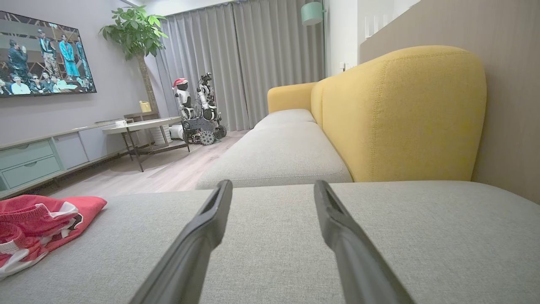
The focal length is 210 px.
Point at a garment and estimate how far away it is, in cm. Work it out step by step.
Location: (66, 49)
Edge pixels: (64, 41), (73, 75)
Apparent size = sqrt((73 - 64)^2 + (75 - 41)^2) = 35 px
Actual size ≈ 37.0 cm
Depth = focal length * actual size / apparent size = 210 * 37.0 / 35 = 222.0 cm
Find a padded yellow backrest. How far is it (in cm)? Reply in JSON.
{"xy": [403, 102], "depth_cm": 52.7}
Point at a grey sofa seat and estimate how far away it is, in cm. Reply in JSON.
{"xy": [452, 230], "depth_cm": 30.0}
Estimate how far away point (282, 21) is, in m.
3.31
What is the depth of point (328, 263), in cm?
27.0
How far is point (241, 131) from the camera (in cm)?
384.1
